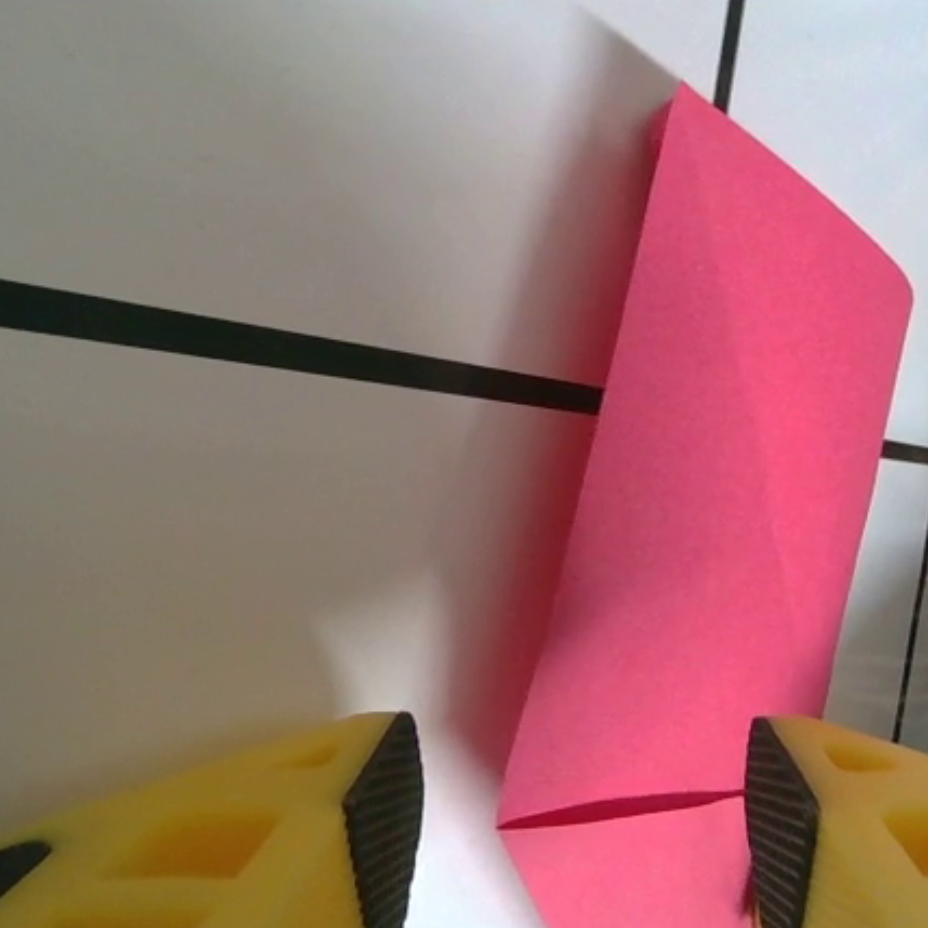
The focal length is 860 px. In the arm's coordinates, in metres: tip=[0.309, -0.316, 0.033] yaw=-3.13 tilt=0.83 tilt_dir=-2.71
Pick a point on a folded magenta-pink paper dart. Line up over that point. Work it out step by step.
Folded magenta-pink paper dart: pixel (738, 479)
Spot straight below the gripper: (456, 688)
Gap right in the image ≈ 0.053 m
Gap up in the image ≈ 0.020 m
Image right, in the arm's axes = (cos(yaw), sin(yaw)) = (cos(-3.13), sin(-3.13)) = (-1.000, -0.012)
Image up, in the arm's axes = (-sin(yaw), cos(yaw)) = (0.012, -1.000)
Move = gap right * image right + gap up * image up = 0.053 * (-1.000, -0.012) + 0.020 * (0.012, -1.000) = (-0.053, -0.021) m
Goal = tip + move = (0.309, -0.316) + (-0.053, -0.021) = (0.256, -0.337) m
Distance to move = sqrt((-0.053)^2 + (-0.021)^2) = 0.057 m
Lined up already (within 0.02 m)? 0.057 >= 0.02, so no
